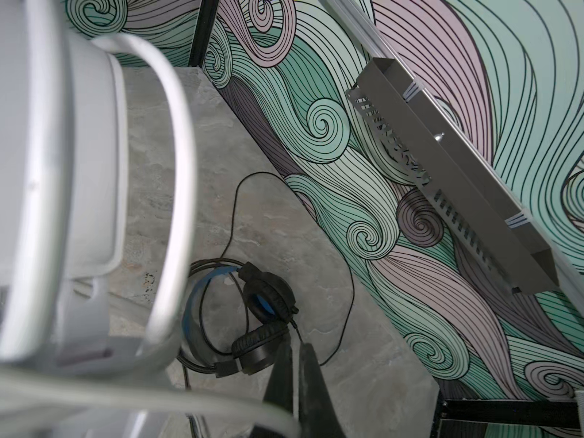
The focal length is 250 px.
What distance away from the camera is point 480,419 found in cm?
60.7

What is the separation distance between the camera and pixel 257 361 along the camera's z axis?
382 mm

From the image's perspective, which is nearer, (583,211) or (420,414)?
(583,211)

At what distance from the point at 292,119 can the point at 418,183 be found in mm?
402

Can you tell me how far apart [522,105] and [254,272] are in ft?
1.729

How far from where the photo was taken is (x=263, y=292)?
440 millimetres

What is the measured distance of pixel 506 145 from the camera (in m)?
0.421

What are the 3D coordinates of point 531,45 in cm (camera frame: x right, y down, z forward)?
(35.9, -24.5, 36.1)

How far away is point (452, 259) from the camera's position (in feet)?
1.811

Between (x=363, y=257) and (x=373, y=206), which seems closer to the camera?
(x=373, y=206)

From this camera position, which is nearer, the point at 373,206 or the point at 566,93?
the point at 566,93

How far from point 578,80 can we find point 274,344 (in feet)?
1.902

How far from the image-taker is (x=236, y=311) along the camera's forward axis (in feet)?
1.600

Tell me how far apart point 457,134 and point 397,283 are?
14.99 inches

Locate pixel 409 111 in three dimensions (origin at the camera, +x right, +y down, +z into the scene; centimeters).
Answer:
(17.1, -14.6, 35.3)

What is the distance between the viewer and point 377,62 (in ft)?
1.288

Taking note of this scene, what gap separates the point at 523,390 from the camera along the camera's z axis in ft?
1.819

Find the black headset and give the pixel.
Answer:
(260,322)
